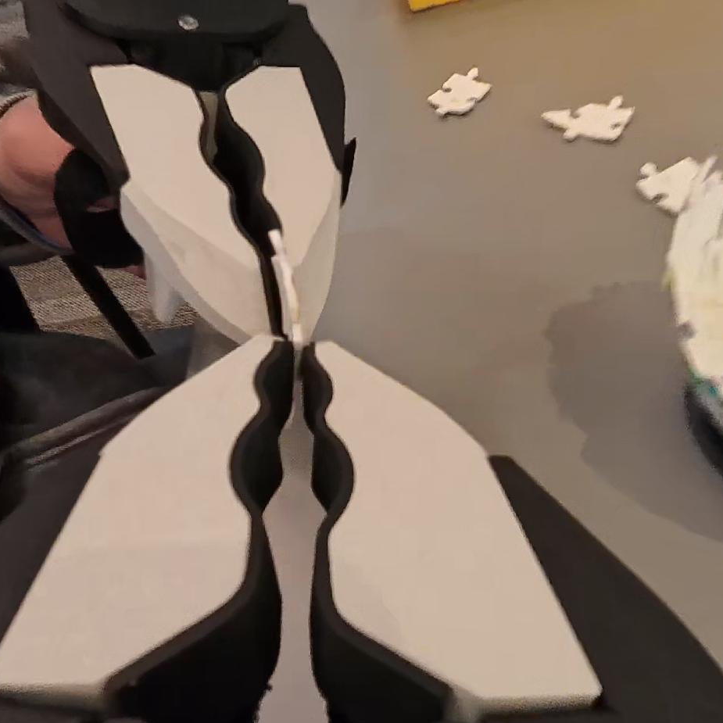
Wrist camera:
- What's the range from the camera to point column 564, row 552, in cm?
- about 8 cm
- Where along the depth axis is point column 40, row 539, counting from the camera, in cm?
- about 7 cm
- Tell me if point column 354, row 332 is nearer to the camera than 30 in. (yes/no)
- yes
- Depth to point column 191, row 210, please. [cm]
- about 16 cm
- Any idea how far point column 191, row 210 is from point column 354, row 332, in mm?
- about 146 mm
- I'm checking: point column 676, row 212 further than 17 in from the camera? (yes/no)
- no
